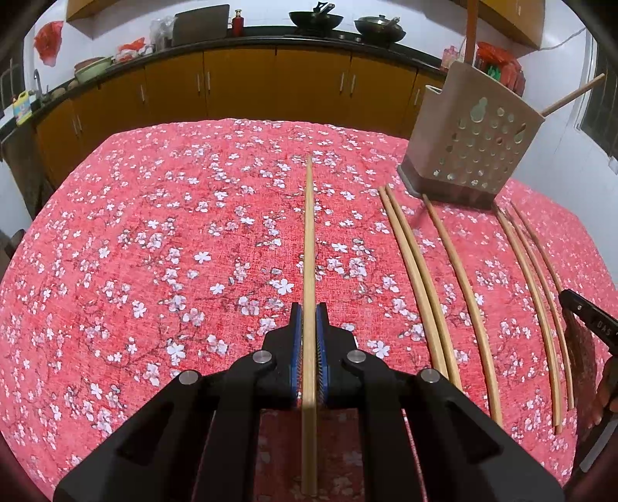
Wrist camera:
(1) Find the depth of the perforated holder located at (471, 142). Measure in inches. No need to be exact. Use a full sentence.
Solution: From where the picture was taken, the perforated holder located at (471, 142) is about 7 inches away.
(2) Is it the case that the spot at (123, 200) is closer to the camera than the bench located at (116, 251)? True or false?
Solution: False
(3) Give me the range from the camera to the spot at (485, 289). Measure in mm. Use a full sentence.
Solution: Along the camera's viewing axis, the spot at (485, 289) is 155 millimeters out.
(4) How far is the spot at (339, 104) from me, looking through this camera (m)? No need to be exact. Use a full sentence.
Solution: From the lens, the spot at (339, 104) is about 1.13 meters away.
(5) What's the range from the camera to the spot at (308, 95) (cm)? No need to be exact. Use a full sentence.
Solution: The spot at (308, 95) appears at a camera distance of 108 centimeters.
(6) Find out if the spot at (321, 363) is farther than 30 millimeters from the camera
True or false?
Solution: True
